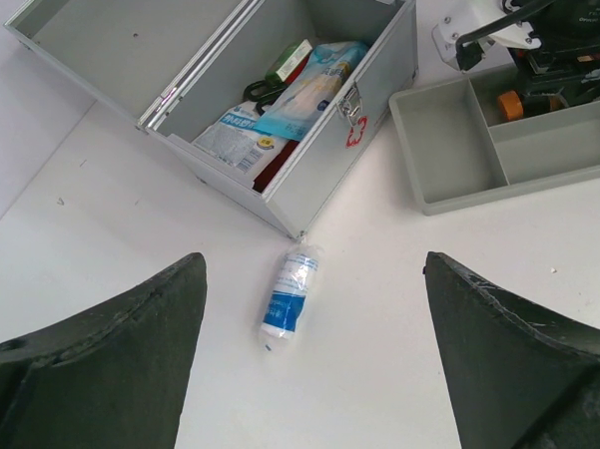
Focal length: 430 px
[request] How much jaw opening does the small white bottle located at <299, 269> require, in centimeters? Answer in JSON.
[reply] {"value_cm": 3.3}
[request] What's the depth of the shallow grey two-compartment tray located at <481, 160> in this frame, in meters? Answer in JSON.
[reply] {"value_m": 0.455}
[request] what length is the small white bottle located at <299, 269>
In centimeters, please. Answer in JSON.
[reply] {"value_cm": 11.0}
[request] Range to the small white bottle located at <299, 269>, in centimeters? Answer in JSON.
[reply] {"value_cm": 42.2}
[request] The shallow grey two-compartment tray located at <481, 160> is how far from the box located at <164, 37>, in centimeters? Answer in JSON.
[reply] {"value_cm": 36.7}
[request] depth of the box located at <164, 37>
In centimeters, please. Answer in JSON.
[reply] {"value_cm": 46.8}
